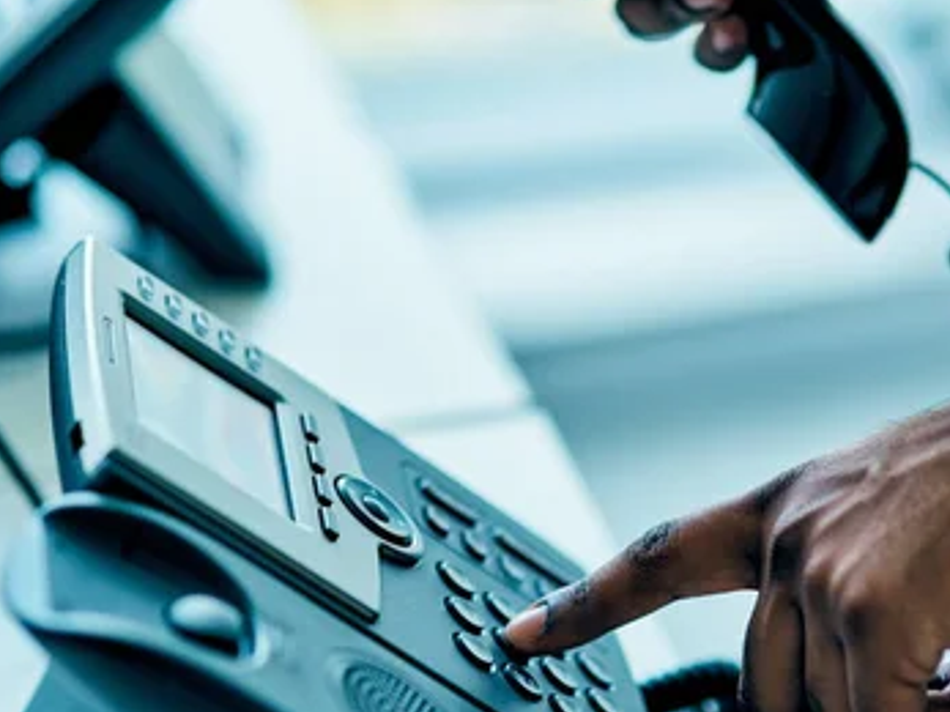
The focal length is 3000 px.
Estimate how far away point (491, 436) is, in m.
1.072
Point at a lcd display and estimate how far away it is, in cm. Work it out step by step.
Pixel: (206, 417)
Edges: (127, 329), (288, 499)
Size in the image = √((288 − 127)² + (499 − 329)²) = 234 px
Real size ≈ 6.1 cm
Distance from the camera = focal length × real size / size in the image = 3000 × 6.1 / 234 = 78.2 cm
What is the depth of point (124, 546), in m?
0.720
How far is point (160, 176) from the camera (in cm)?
112.7
